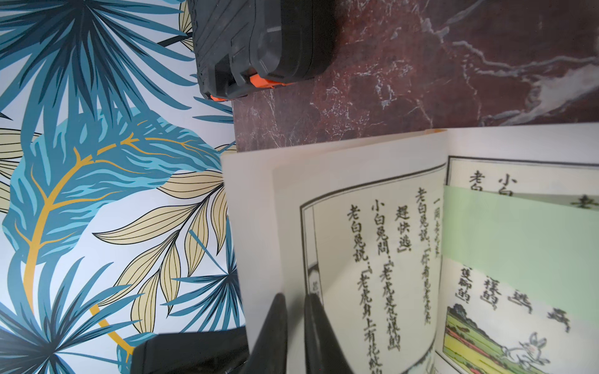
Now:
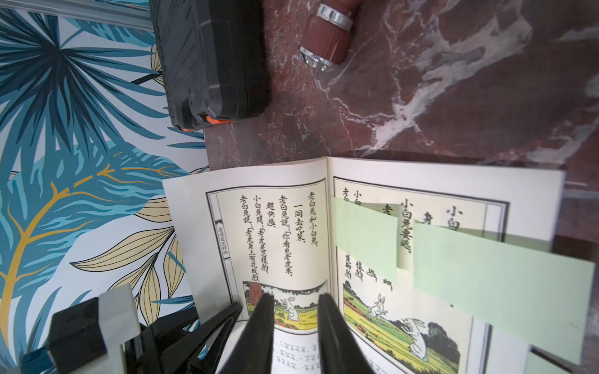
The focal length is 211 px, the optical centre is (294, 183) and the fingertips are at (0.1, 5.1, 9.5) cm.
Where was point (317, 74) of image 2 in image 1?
[426, 10]
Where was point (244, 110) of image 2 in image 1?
[306, 67]
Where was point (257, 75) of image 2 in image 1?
[327, 18]
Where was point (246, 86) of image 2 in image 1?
[313, 32]
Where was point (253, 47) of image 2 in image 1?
out of view
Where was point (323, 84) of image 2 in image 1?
[438, 23]
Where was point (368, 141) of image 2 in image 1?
[518, 104]
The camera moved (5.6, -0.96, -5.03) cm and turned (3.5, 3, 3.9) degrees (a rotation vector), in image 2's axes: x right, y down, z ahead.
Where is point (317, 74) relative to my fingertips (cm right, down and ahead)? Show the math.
Same point in image 1: (426, 10)
Lens distortion: small
With the camera's turn undone = (426, 10) rotated by (-3.5, -3, -3.9) degrees = (395, 28)
Parallax in x = 395 - 317 = 78 px
Pixels from centre = 395 - 294 = 101 px
Depth = (focal length * move right - pixels from centre * move ahead) / parallax = (211 * 5.6 - 101 * (-5.03)) / 78 = (1181.6 - (-508.03)) / 78 = 1689.63 / 78 = 21.7 cm
Right of the camera ~ 2.3 cm
Down from the camera ~ -10.5 cm
Offset = (right, down, depth) - fingertips = (2.3, -10.5, 21.7) - (0.1, 5.1, 9.5) = (2.2, -15.6, 12.2) cm
Between the fingers? no
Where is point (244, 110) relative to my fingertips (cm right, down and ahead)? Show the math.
Same point in image 1: (306, 67)
Lens distortion: small
With the camera's turn undone = (306, 67) rotated by (-3.5, -3, -3.9) degrees = (288, 83)
Parallax in x = 288 - 244 = 44 px
Pixels from centre = 288 - 294 = -6 px
Depth = (focal length * move right - pixels from centre * move ahead) / parallax = (211 * 5.6 - (-6) * (-5.03)) / 44 = (1181.6 - 30.18) / 44 = 1151.42 / 44 = 26.2 cm
Right of the camera ~ -6.2 cm
Down from the camera ~ -8.4 cm
Offset = (right, down, depth) - fingertips = (-6.2, -8.4, 26.2) - (0.1, 5.1, 9.5) = (-6.3, -13.5, 16.7) cm
Between the fingers? no
